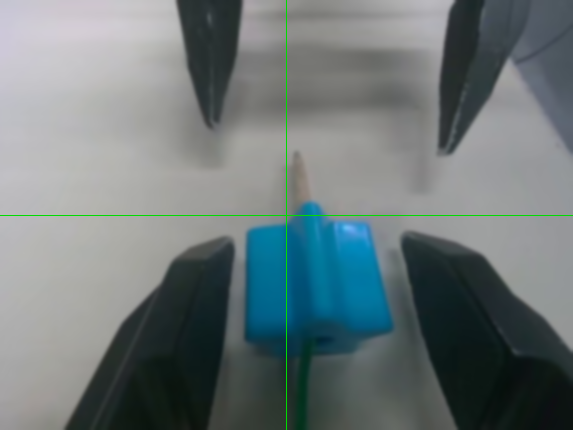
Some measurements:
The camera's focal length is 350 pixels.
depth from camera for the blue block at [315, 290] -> Roughly 7.6 cm
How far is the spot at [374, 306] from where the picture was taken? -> Roughly 8.0 cm
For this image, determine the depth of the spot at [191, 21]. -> Roughly 10.3 cm
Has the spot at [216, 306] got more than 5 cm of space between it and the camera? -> Yep
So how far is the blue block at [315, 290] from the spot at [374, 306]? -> Roughly 1.5 cm
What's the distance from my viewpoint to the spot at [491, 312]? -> Roughly 6.1 cm
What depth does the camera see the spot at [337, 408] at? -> Roughly 8.4 cm
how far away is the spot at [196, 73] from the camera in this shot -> Roughly 10.5 cm
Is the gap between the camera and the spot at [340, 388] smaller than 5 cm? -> Nope
